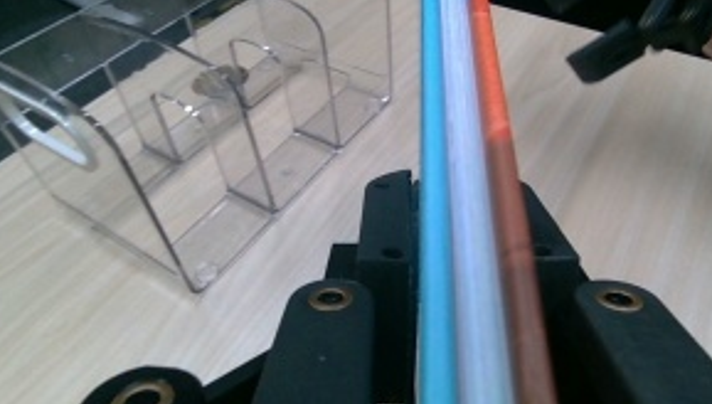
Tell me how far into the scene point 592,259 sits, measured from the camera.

~34.0 cm.

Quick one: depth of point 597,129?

~42.2 cm.

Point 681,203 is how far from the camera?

~36.3 cm.

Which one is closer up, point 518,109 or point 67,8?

Point 518,109.

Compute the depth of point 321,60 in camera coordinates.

~40.2 cm.

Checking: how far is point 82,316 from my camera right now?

~35.1 cm.

